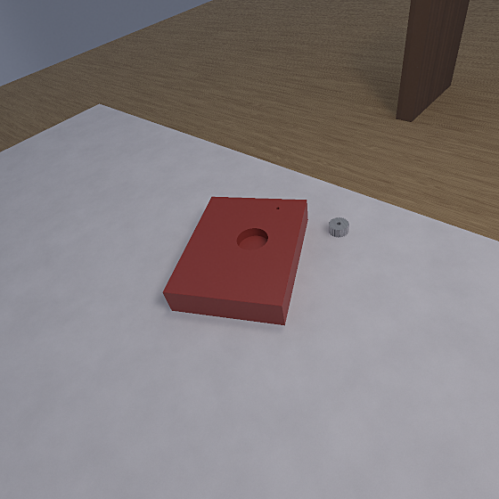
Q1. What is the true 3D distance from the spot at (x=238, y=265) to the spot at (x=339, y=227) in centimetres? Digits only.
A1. 17.0

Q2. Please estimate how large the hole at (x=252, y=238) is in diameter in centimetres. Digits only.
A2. 4.5

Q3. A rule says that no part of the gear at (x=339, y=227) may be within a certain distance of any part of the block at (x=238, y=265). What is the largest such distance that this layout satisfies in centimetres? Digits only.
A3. 3.5

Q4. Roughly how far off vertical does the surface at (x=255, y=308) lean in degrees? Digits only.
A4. 0

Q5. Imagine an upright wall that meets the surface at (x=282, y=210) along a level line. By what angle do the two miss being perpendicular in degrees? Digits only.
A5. 1

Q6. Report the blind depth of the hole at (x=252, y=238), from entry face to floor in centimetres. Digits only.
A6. 1.5

